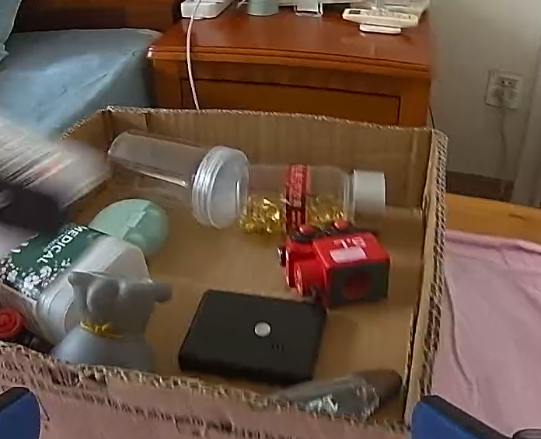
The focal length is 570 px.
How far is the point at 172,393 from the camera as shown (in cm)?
19.6

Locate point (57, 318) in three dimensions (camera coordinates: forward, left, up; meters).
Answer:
(0.266, 0.104, -0.048)

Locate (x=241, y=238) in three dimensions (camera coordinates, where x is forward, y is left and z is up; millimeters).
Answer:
(380, 19, -13)

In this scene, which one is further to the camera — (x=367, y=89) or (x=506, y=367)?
(x=367, y=89)

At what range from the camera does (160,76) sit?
0.984 m

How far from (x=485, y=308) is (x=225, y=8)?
0.921 meters

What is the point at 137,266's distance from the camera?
29.7cm

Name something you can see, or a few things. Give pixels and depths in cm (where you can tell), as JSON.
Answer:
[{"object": "clear jar", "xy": [182, 181]}, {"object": "grey figurine", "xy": [108, 325], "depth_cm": 24.8}, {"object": "black pack", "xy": [252, 336], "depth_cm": 28.9}, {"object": "cardboard box", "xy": [170, 430], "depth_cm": 20.9}, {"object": "red toy", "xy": [337, 266], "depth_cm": 30.1}]

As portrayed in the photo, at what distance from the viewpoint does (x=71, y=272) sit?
282mm

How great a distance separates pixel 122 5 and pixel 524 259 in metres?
0.978

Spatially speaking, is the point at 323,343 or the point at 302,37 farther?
the point at 302,37

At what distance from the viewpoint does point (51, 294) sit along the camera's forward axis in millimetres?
272

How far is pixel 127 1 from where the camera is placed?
3.581 feet

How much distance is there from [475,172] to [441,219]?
1.175 meters

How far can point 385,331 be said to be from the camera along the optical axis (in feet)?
0.984

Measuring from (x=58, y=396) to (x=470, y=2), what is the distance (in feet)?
3.981

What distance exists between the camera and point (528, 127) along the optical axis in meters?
1.266
